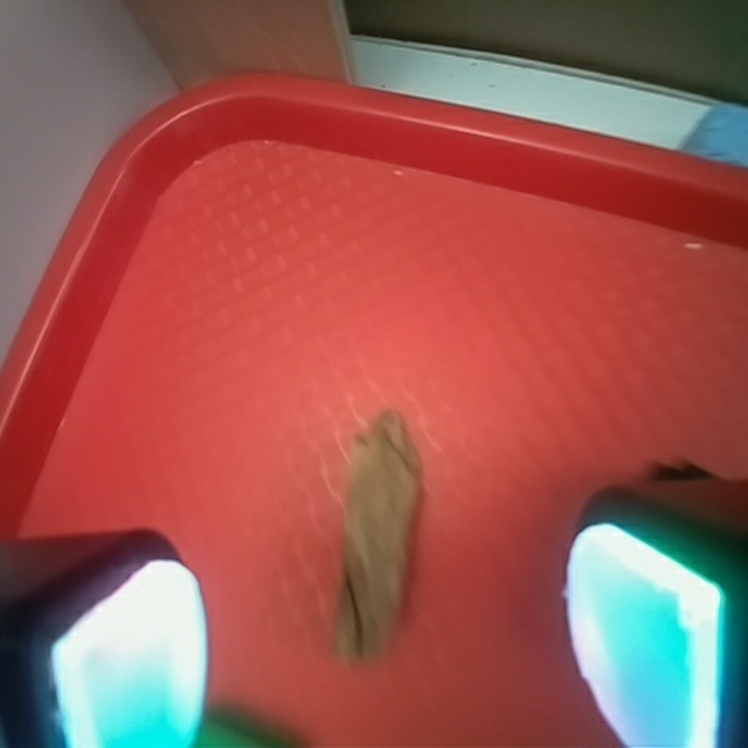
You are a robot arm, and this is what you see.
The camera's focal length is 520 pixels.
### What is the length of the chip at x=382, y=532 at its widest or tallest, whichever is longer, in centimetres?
~7 cm.

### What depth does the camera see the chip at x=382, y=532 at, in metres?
~0.14 m.

